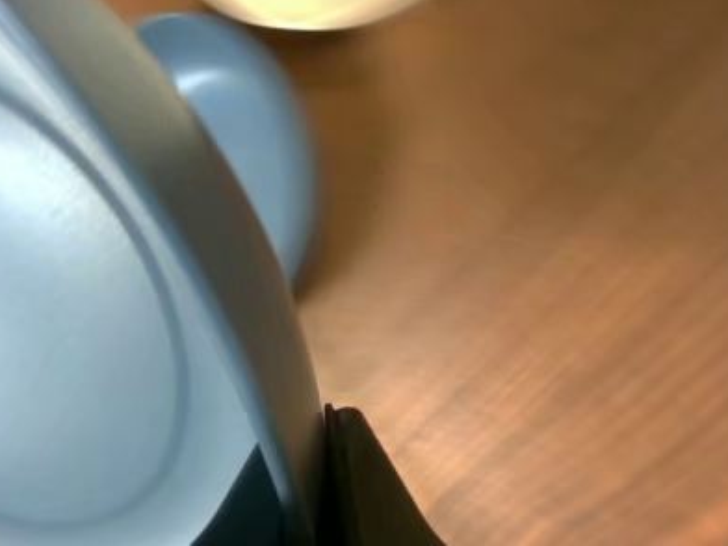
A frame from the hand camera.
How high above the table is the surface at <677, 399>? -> Approx. 0 centimetres.
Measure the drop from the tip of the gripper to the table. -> Approx. 21 centimetres.
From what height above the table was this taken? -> Approx. 29 centimetres.
